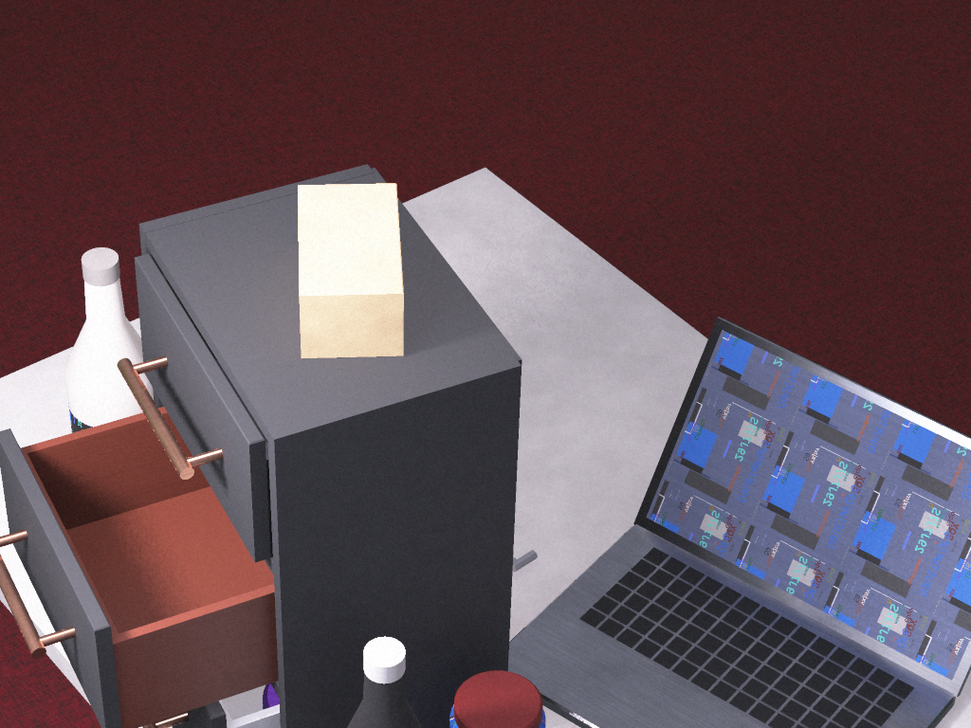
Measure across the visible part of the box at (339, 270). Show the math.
Physical size: about 7.2 cm
Edge pixels: (299, 271), (401, 269)
Size in pixels = sqrt((401 - 299)^2 + (271 - 269)^2) = 102 px
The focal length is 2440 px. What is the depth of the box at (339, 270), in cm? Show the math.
Depth = focal length * physical size / size in pixels = 2440 * 7.2 / 102 = 172.2 cm
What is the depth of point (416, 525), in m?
1.774
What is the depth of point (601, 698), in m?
2.011
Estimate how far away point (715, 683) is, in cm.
202.6
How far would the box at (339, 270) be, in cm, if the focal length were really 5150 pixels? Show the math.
Depth = focal length * physical size / size in pixels = 5150 * 7.2 / 102 = 363.5 cm
